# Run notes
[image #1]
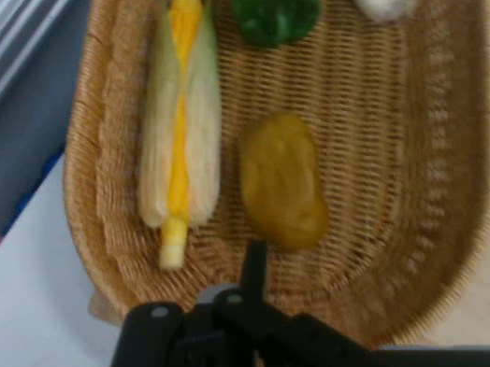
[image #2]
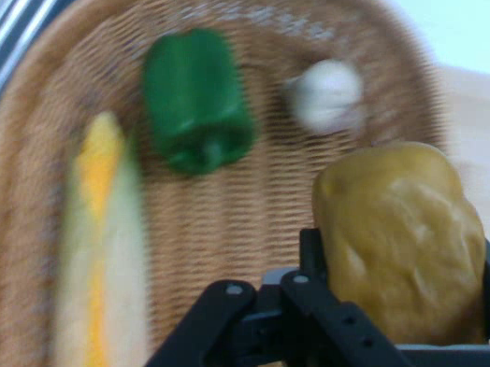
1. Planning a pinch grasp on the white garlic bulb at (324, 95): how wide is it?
It's about 51mm across.
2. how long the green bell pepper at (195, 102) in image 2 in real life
It measures roughly 91mm.
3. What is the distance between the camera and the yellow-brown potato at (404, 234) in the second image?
Its depth is about 145mm.
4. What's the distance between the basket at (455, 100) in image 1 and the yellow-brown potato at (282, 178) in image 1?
About 128mm.
